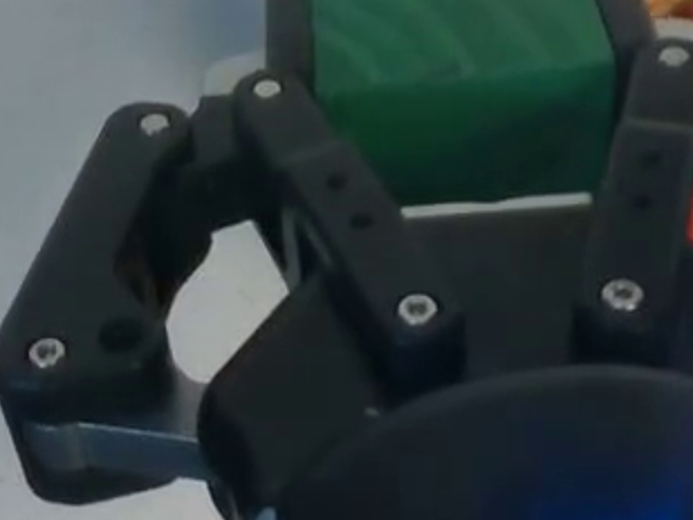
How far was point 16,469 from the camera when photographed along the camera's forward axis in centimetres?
52.9

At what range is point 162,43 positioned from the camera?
402mm

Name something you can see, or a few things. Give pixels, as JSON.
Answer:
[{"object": "cube", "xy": [451, 50]}]

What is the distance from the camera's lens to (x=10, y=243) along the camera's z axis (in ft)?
1.474

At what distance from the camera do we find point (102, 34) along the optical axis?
397 millimetres
